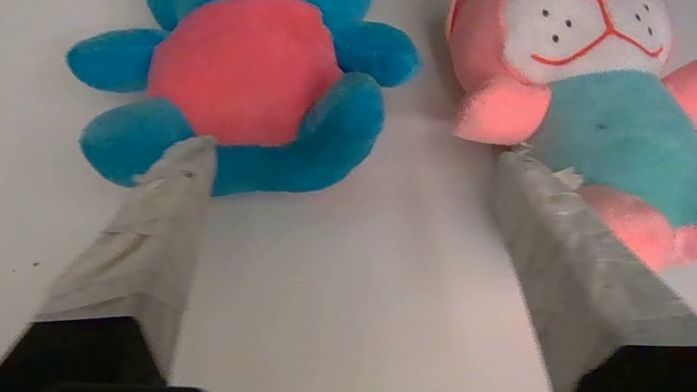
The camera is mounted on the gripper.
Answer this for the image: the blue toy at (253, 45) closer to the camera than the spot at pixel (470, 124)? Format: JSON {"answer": true}
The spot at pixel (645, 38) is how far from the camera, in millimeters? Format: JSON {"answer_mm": 256}
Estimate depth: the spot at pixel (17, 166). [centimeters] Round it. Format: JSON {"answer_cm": 23}
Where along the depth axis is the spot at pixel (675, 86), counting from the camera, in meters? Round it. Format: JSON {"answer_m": 0.27}
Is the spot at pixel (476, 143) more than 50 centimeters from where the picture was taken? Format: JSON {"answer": false}
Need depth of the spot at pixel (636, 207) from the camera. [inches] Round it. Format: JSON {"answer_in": 8}
